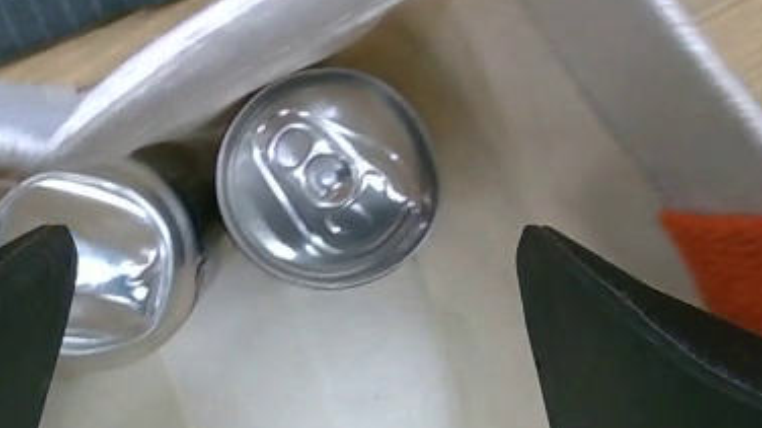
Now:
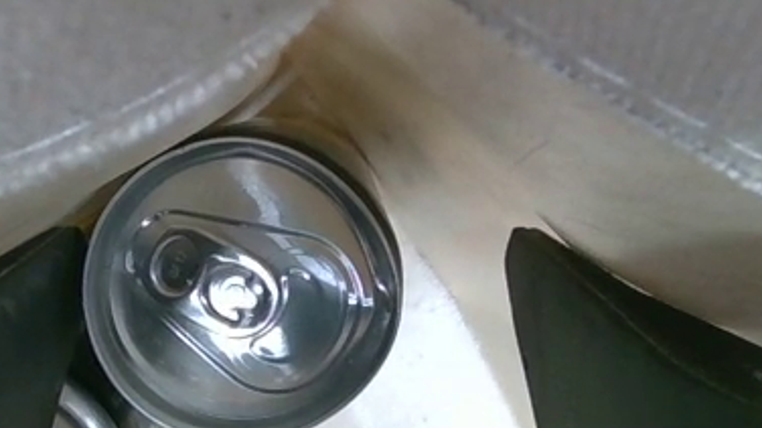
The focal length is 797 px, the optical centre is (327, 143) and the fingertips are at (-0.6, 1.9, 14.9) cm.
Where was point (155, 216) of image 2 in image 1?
[289, 111]
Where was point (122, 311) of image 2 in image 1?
[242, 166]
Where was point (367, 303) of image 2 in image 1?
[414, 209]
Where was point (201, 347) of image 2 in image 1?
[290, 207]
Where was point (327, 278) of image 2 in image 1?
[393, 184]
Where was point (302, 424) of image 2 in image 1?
[344, 284]
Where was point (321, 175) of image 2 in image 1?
[404, 110]
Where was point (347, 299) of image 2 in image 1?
[403, 202]
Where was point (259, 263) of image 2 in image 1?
[350, 161]
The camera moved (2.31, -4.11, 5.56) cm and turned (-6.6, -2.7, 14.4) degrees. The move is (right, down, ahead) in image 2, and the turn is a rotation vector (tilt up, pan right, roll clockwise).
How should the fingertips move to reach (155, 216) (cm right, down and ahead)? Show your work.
In image 1: (289, 111)
Lens distortion: small
Without the rotation = (289, 111) rotated by (6.6, 2.7, -14.4) degrees = (308, 25)
Disparity in y = 25 - 216 = -191 px
Pixels from centre = 25 - 143 = -118 px
Depth = (focal length * move down - pixels from centre * move ahead) / disparity = (797 * (-4.11) - (-118) * 5.56) / (-191) = (-3275.67 - (-656.08)) / (-191) = -2619.59 / (-191) = 13.7 cm
Right of the camera = (x - centre x) * depth / focal length = (155 - 327) * 13.7 / 797 = -3.0 cm
Down from the camera = (y - centre y) * depth / focal length = (216 - 143) * 13.7 / 797 = 1.3 cm
Offset = (right, down, depth) - fingertips = (-3.0, 1.3, 13.7) - (-0.6, 1.9, 14.9) = (-2.4, -0.6, -1.2) cm
If I closed now, would that point be between the fingertips? maybe
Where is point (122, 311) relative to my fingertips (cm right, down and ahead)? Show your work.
In image 1: (242, 166)
Lens distortion: small
Without the rotation = (242, 166) rotated by (6.6, 2.7, -14.4) degrees = (276, 91)
Disparity in y = 91 - 311 = -220 px
Pixels from centre = 91 - 143 = -52 px
Depth = (focal length * move down - pixels from centre * move ahead) / disparity = (797 * (-4.11) - (-52) * 5.56) / (-220) = (-3275.67 - (-289.12)) / (-220) = -2986.55 / (-220) = 13.6 cm
Right of the camera = (x - centre x) * depth / focal length = (122 - 327) * 13.6 / 797 = -3.5 cm
Down from the camera = (y - centre y) * depth / focal length = (311 - 143) * 13.6 / 797 = 2.9 cm
Offset = (right, down, depth) - fingertips = (-3.5, 2.9, 13.6) - (-0.6, 1.9, 14.9) = (-2.9, 1.0, -1.3) cm
If I closed now, would that point be between the fingertips? maybe
